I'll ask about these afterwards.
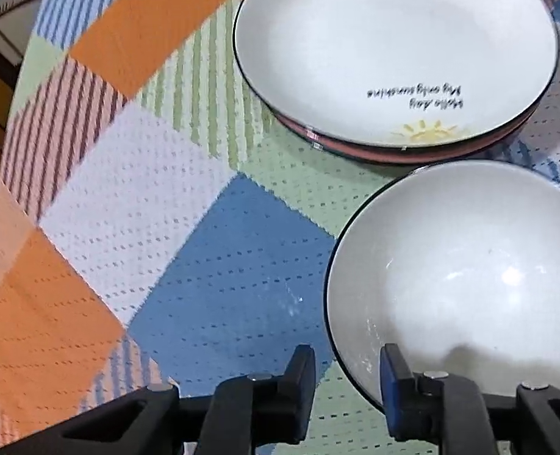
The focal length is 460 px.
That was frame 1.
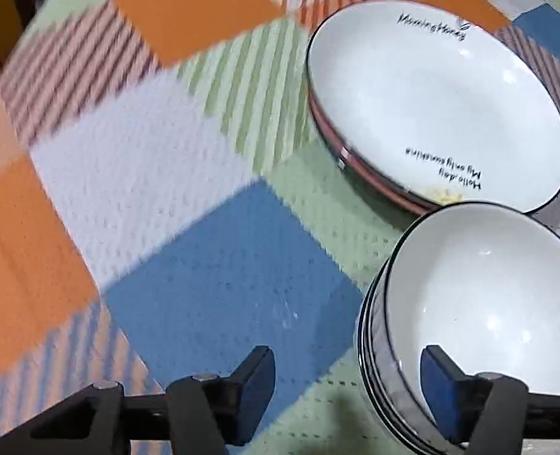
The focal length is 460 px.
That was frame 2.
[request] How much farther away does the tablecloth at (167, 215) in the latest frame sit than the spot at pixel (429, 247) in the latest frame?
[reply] Around 8.4 centimetres
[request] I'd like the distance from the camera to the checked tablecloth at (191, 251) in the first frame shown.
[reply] Around 28.7 centimetres
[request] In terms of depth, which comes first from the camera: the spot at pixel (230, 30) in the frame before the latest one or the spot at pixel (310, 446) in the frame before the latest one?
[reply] The spot at pixel (310, 446) in the frame before the latest one
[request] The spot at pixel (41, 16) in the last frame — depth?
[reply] Around 35.3 centimetres
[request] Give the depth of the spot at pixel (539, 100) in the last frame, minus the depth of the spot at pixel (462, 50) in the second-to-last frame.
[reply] 4.9 centimetres
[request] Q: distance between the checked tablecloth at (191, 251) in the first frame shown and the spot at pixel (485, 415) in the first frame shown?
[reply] Around 23.3 centimetres
